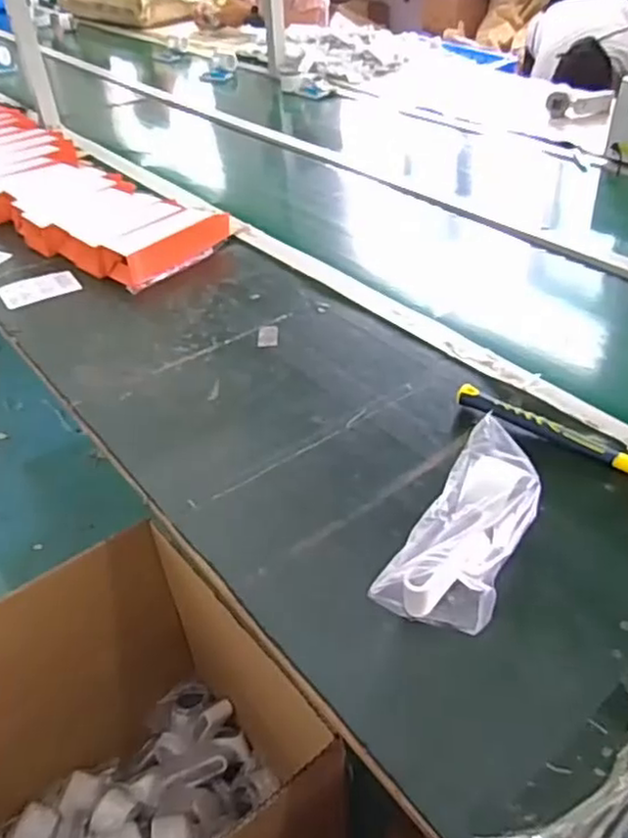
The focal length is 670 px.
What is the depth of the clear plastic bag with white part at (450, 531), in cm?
57.1
